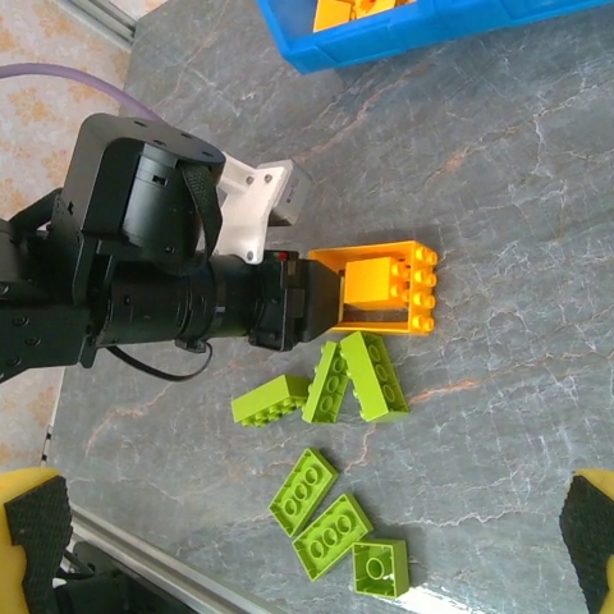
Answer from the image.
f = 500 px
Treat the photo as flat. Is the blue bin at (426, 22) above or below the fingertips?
In the photo, the blue bin at (426, 22) is above the fingertips.
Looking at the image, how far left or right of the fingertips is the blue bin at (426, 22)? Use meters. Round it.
Estimate: 0.08 metres to the right.
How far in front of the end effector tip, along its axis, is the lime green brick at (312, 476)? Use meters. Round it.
Roughly 0.22 metres.
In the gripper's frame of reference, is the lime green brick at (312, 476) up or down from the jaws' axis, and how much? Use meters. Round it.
Shift 0.22 metres down.
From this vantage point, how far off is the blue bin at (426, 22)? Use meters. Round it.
The depth is 0.37 metres.
